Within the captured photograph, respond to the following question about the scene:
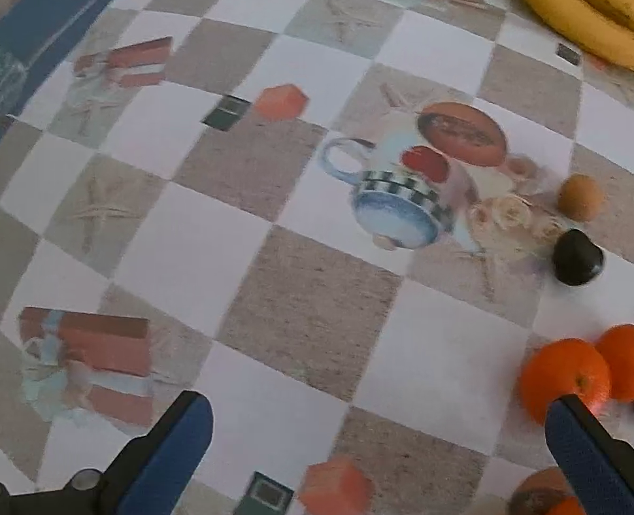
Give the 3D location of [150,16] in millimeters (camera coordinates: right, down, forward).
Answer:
(-142, -194, 263)

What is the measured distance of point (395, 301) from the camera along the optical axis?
178mm

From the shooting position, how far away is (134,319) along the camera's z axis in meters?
0.182

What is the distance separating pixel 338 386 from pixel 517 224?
0.121 m

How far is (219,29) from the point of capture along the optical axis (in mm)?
249

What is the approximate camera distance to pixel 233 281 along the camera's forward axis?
0.611ft

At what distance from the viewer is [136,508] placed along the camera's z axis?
2.55 inches

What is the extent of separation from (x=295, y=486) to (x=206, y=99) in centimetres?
21.6

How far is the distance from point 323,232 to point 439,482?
12.7cm

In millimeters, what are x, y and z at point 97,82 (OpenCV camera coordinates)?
(-167, -129, 246)

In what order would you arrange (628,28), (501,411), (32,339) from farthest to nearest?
1. (628,28)
2. (32,339)
3. (501,411)

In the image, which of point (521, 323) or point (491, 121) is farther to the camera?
point (491, 121)

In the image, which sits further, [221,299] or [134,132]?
[134,132]

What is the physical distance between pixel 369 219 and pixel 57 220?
18.5 centimetres

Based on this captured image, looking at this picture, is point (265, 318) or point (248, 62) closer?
point (265, 318)

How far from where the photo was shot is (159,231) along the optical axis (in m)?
0.198

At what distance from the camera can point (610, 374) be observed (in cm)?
13.7

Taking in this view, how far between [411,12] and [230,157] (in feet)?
0.558

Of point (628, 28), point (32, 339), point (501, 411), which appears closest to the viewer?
point (501, 411)

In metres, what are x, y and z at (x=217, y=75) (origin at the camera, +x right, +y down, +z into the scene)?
(-0.067, -0.116, 0.234)

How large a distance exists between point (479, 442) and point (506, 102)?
7.66 inches

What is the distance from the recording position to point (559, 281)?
0.577ft

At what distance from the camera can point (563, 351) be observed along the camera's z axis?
138 mm
